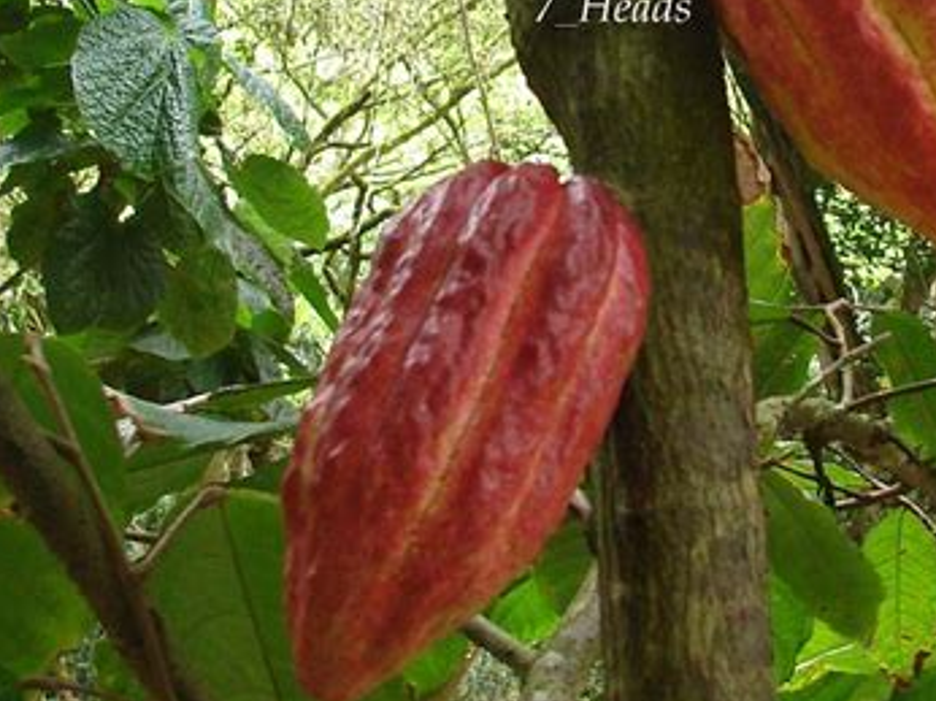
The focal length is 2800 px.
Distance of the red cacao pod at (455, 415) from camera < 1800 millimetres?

yes

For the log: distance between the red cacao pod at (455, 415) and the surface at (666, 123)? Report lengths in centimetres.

approximately 12.9 centimetres

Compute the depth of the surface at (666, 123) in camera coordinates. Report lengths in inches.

approximately 38.5 inches

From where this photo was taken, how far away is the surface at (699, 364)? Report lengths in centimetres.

approximately 94.8 centimetres

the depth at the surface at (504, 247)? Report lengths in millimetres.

approximately 969 millimetres

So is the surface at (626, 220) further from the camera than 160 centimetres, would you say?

no

